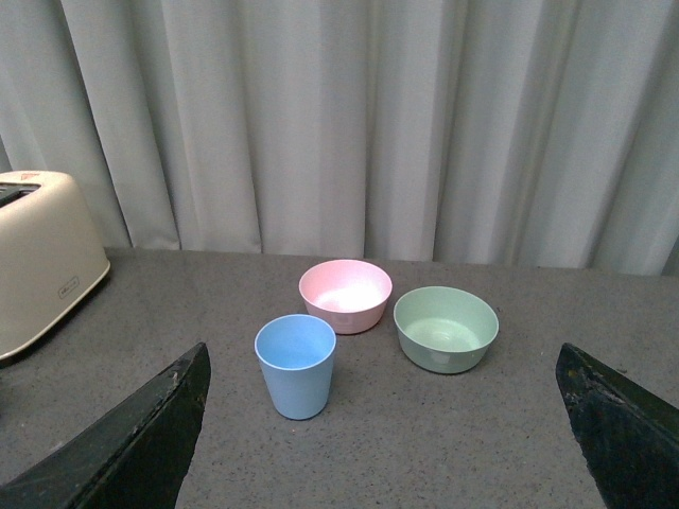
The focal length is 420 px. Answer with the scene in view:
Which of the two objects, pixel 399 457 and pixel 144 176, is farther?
pixel 144 176

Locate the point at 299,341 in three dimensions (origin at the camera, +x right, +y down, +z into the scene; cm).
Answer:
(-4.3, 8.7, 44.9)

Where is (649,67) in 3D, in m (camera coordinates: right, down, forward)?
(0.386, -0.240, 0.522)

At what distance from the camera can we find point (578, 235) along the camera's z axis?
25.99 inches

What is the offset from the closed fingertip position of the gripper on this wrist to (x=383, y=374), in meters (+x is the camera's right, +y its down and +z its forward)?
(0.041, 0.107, 0.375)

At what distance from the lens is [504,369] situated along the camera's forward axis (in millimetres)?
482

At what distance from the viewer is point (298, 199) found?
65.8cm

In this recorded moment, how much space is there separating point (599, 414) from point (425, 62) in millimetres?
539

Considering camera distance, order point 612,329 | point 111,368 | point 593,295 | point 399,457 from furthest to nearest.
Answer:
point 593,295, point 612,329, point 111,368, point 399,457

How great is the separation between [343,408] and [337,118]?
37.7 centimetres

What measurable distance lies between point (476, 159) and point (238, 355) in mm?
442

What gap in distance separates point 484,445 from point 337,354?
0.613ft

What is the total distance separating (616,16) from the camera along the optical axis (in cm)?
51.6

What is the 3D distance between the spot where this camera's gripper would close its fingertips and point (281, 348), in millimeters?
352

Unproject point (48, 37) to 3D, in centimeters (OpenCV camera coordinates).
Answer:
(-38.0, -28.9, 54.5)

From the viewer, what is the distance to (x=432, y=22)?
51.4 centimetres

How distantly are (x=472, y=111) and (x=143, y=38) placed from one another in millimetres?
466

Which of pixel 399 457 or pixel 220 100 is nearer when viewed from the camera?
pixel 399 457

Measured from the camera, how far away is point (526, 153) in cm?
62.3

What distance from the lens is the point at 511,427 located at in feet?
1.36

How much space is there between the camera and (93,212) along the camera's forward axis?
693 mm

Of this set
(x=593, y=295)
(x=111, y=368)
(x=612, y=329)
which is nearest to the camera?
(x=111, y=368)

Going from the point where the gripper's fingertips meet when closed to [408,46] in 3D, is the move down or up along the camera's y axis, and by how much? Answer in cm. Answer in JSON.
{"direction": "up", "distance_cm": 29.6}

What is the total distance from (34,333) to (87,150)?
284mm

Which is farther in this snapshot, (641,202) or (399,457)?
(641,202)

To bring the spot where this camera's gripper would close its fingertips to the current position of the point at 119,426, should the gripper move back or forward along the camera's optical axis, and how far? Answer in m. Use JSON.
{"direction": "back", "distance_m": 0.030}

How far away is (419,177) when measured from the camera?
0.62 metres
